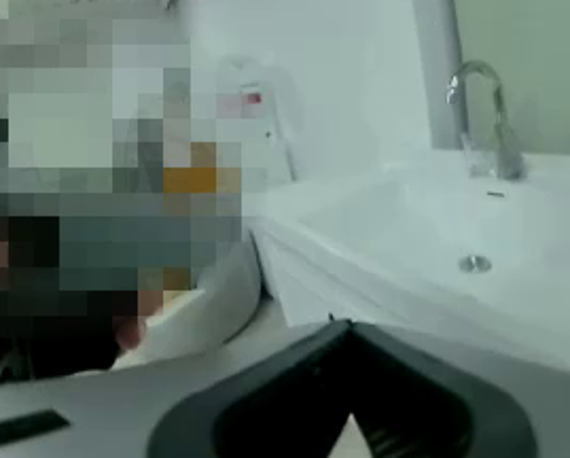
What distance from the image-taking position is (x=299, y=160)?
164.2cm

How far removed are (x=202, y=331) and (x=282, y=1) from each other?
1591 millimetres

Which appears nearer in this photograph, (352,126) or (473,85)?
(473,85)

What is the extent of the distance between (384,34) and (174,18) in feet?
13.14

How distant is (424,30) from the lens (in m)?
0.72

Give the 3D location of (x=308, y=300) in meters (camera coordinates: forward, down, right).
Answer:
(0.794, 0.174, 0.053)

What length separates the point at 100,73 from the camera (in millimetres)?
3640

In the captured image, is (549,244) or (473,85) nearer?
(549,244)

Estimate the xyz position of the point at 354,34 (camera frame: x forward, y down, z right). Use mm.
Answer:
(938, -653, 213)

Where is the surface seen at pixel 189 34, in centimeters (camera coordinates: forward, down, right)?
(310.9, -201.7, -111.8)

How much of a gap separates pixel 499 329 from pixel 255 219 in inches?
25.04

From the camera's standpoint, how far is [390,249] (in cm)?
72.8

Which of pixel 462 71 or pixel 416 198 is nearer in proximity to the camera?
pixel 462 71

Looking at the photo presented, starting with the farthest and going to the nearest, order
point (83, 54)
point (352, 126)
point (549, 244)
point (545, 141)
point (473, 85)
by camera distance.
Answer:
point (83, 54), point (352, 126), point (473, 85), point (545, 141), point (549, 244)

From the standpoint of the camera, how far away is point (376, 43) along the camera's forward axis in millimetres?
868

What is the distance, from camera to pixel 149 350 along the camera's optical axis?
61.50 inches

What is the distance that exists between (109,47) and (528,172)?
4664mm

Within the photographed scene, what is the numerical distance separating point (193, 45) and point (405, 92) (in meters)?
2.97

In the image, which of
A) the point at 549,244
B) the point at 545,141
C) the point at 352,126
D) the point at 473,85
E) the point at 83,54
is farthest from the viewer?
the point at 83,54

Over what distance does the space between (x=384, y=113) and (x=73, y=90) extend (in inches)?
164.41

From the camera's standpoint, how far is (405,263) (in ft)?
2.17

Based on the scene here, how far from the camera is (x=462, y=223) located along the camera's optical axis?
0.66 metres

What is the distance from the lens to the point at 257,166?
1.69 meters
